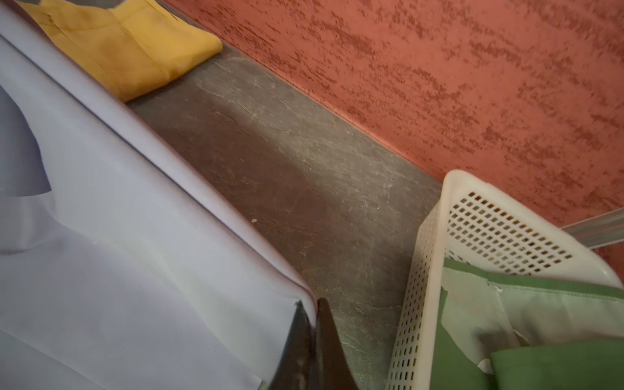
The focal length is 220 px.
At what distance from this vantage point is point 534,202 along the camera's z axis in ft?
1.38

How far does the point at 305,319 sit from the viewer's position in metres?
0.08

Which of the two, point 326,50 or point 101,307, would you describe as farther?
point 326,50

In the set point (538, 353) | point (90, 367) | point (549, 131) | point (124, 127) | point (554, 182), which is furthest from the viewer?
point (554, 182)

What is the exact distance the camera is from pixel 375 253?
332mm

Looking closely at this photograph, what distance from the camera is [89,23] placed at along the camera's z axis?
1.198 ft

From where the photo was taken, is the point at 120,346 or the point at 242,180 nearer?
the point at 120,346

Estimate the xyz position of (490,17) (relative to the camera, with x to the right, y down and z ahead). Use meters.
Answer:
(0.239, -0.210, 0.287)

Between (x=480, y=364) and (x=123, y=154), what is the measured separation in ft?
1.34

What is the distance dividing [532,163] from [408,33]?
0.30 m

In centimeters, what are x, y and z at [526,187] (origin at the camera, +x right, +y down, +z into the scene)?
(40.7, -0.3, 40.8)

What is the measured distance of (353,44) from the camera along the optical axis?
38.4 cm

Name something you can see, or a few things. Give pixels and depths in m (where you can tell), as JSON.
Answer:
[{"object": "green skirt", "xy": [540, 337], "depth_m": 0.286}, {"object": "basket", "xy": [473, 236], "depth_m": 0.353}, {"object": "lavender skirt", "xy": [118, 253]}, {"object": "mustard skirt", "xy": [128, 44], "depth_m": 0.367}]

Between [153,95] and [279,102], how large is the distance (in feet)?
0.70

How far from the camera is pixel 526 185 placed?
40.5 centimetres

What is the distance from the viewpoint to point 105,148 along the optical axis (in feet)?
0.31

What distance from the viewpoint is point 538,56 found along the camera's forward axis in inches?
11.43

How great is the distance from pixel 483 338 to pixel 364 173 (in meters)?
0.28
